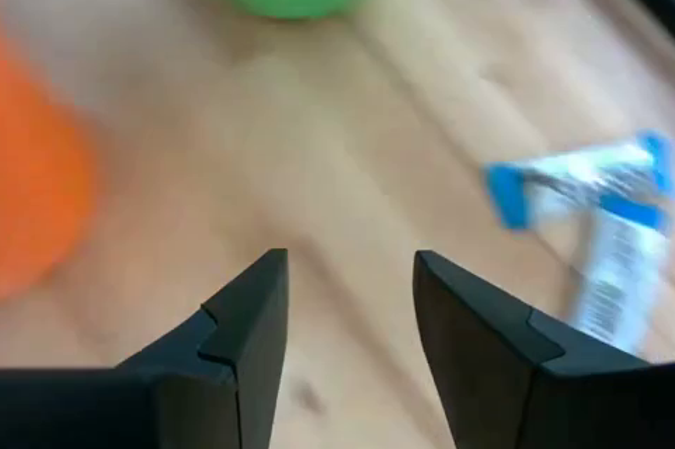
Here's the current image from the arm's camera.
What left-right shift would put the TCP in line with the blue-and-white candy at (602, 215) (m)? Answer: Roughly 0.135 m to the right.
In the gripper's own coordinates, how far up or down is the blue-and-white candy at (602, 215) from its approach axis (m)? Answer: Go 0.035 m down.
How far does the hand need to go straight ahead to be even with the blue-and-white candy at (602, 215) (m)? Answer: That'd be 0.121 m.
